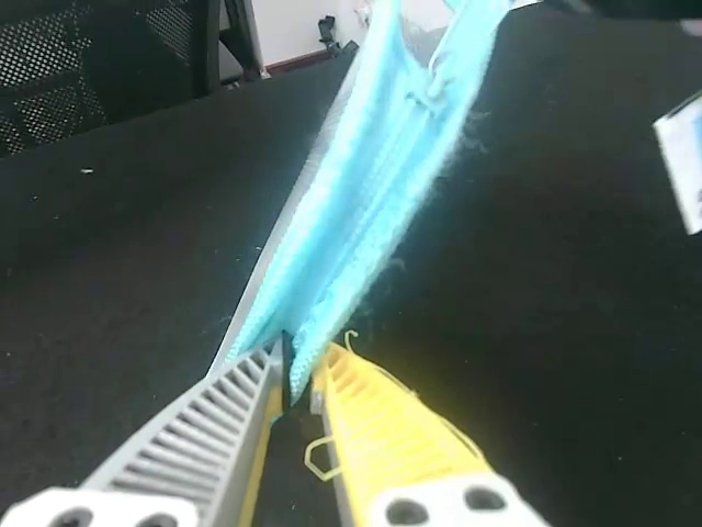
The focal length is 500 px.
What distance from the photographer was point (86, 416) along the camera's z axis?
0.912ft

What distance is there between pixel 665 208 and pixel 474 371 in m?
0.185

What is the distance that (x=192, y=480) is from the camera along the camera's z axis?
3.19 inches

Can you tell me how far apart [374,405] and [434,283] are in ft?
0.726

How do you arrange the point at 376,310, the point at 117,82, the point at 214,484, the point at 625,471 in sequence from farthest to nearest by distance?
the point at 117,82
the point at 376,310
the point at 625,471
the point at 214,484

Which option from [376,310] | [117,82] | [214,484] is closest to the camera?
[214,484]

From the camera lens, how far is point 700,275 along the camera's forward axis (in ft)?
0.984

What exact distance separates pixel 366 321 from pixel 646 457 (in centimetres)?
15.5

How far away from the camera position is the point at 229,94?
1.491 feet

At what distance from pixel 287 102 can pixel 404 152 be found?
341mm

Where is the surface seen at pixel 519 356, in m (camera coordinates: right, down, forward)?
(0.100, 0.055, 0.278)

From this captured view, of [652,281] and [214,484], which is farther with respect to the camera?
[652,281]

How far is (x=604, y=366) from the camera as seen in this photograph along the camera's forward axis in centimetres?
26.9

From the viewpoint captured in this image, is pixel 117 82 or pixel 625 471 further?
pixel 117 82

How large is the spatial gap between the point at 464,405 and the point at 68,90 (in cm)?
53.7

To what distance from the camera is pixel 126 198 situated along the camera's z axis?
38.4cm

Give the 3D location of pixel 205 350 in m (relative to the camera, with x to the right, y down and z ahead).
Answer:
(-0.078, 0.055, 0.293)

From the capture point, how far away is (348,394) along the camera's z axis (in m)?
0.106

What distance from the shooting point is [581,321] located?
0.945ft

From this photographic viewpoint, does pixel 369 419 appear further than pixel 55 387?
No

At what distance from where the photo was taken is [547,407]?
258 millimetres

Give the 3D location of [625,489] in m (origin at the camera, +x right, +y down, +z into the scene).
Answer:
(0.132, 0.107, 0.230)

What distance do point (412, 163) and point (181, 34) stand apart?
55.1 centimetres
